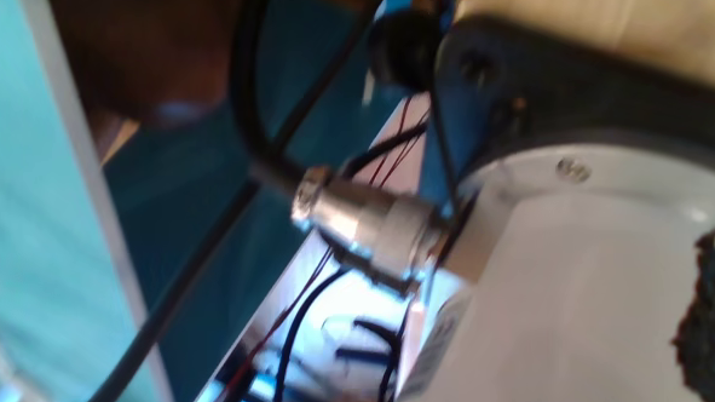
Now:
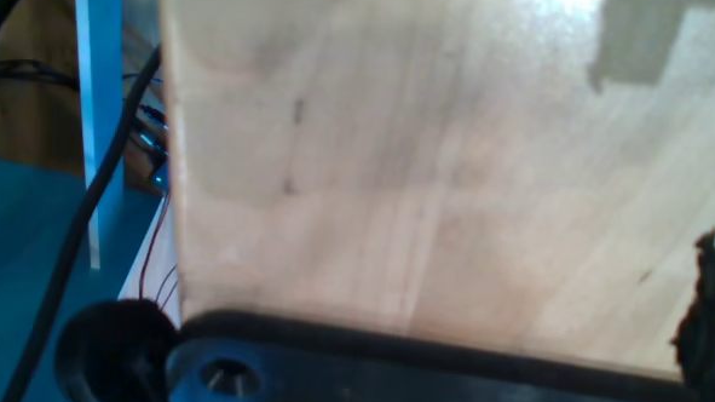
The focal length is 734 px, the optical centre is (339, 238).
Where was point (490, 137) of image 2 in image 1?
out of view
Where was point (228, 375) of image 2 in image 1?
[475, 68]
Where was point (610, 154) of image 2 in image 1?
out of view
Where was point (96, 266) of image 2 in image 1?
[372, 101]
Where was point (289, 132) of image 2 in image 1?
out of view
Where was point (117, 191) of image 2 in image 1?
hidden
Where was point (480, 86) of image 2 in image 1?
out of view
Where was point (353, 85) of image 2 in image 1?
out of view
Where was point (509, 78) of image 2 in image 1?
out of view
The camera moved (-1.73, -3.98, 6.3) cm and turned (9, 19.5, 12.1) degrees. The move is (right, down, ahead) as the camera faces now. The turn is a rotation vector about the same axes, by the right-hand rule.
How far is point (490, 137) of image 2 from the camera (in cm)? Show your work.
Same point in image 1: out of view, so can't triangulate
Depth by eye ≈ 10.4 cm
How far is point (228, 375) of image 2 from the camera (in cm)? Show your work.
Same point in image 1: (475, 68)
Lens distortion: small
Without the rotation = (475, 68) rotated by (-9, -19.5, -12.1) degrees = (198, 188)
Shift in y = 188 - 375 = -187 px
Pixels from centre = 188 - 238 = -50 px
Depth = (focal length × move down - pixels from centre × move ahead) / shift = (734 × (-3.98) - (-50) × 6.3) / (-187) = (-2921.32 - (-315)) / (-187) = -2606.32 / (-187) = 13.9 cm
